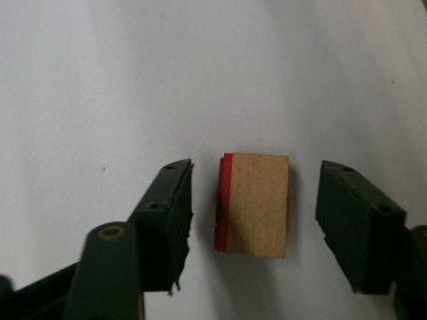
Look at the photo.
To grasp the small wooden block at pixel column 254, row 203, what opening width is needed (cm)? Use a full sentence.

For the small wooden block at pixel column 254, row 203, the width is 2.5 cm.

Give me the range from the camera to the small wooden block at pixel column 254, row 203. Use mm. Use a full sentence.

The small wooden block at pixel column 254, row 203 sits 102 mm from the camera.

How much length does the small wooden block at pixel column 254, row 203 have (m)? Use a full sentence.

Lengthwise, the small wooden block at pixel column 254, row 203 comes in at around 0.035 m.

